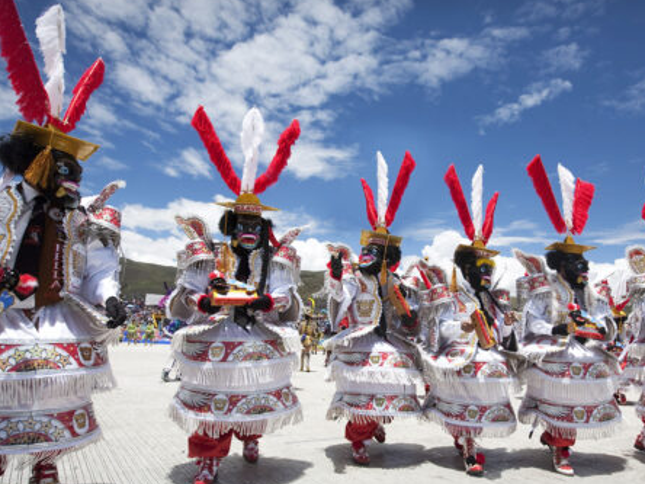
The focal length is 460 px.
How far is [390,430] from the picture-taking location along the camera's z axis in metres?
6.14

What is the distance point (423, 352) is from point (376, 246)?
1.23 m

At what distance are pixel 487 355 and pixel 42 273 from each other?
3704mm

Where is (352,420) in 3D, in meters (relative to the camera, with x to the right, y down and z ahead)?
(0.31, 1.76, 4.52)

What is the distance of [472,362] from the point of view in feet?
14.3

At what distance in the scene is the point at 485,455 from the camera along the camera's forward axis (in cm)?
493

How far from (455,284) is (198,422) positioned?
2723 mm

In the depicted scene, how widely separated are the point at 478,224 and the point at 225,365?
3007 mm

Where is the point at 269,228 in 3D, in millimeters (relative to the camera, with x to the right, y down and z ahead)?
(-463, -114, 4320)

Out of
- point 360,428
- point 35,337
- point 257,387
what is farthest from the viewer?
point 360,428

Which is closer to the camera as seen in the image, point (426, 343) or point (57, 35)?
point (57, 35)

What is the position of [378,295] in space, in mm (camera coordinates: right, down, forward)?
(603, 570, 4829)

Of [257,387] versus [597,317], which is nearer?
[257,387]

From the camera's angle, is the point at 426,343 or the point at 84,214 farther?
the point at 426,343

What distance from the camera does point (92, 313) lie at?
3.23 metres

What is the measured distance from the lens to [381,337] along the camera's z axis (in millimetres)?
4780

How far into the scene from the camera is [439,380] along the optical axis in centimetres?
445

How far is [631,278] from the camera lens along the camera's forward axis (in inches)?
192

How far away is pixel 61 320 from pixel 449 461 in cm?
378

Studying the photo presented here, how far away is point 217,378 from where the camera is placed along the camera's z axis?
3.82m

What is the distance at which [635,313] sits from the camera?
4.75m

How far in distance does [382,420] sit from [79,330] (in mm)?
2714

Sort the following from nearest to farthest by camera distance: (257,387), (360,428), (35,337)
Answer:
(35,337) → (257,387) → (360,428)
